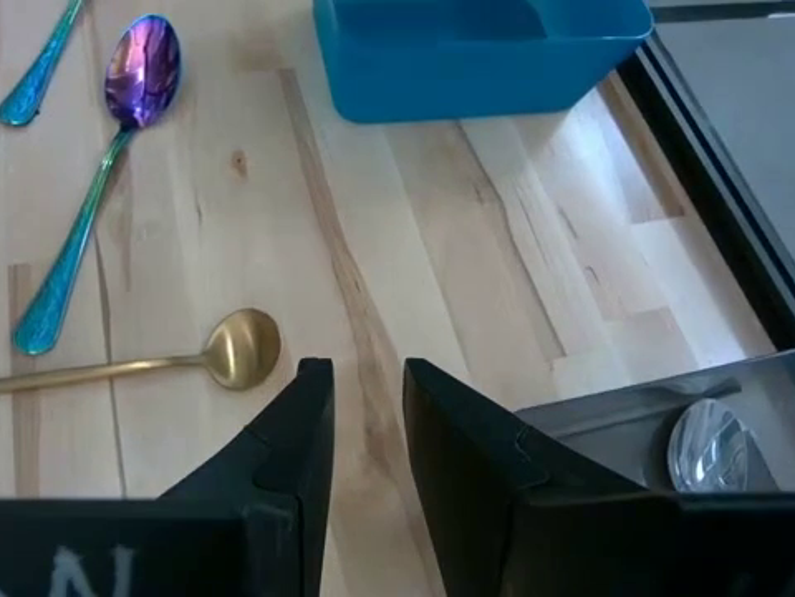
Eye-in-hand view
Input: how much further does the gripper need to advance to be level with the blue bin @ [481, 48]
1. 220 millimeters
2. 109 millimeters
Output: 1
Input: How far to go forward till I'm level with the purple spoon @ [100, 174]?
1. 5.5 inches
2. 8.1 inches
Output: 2
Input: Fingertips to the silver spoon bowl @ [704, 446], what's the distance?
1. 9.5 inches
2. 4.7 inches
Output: 1
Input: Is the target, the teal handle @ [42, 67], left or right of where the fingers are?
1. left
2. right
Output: 1
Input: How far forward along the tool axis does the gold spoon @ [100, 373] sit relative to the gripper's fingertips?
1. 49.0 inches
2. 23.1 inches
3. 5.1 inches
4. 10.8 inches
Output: 3
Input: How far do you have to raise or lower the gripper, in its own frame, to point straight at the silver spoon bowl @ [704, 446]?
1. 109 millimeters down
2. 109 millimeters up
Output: 1
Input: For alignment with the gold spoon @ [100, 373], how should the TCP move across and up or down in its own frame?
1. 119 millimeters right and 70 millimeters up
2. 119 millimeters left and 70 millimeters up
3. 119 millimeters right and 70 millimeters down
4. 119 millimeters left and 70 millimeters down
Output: 4
